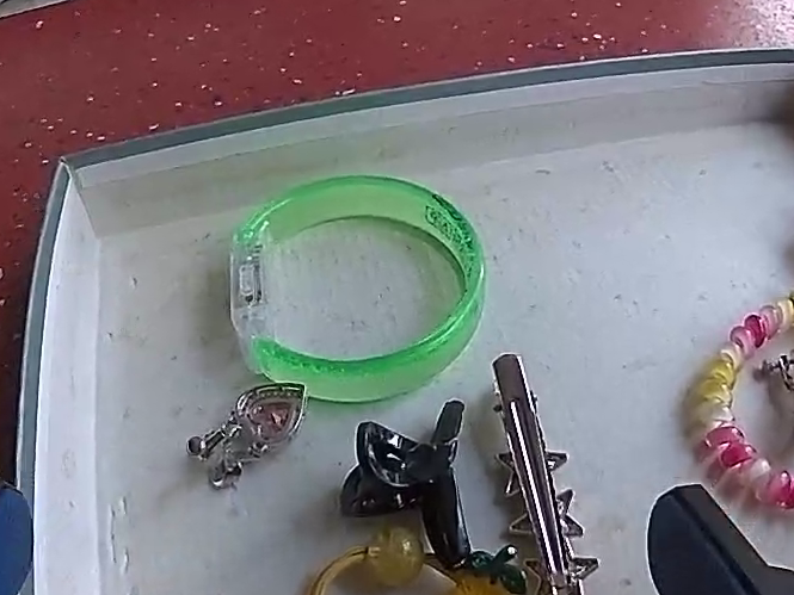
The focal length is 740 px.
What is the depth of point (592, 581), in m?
0.154
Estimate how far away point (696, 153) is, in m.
0.246
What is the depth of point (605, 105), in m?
0.242
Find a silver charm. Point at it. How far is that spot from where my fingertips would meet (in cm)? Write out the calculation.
Where the fingertips would meet: at (334, 466), depth ≈ 13.1 cm
Silver charm: at (265, 420), depth ≈ 18.5 cm
Forward = object depth - fingertip depth = 18.5 - 13.1 = 5.4 cm
Right of the fingertips ≈ -1.8 cm
Down from the fingertips ≈ 0.2 cm
Straight-line distance = sqrt(forward^2 + right^2 + down^2) = sqrt(5.4^2 + (-1.8)^2 + 0.2^2) = 5.7 cm
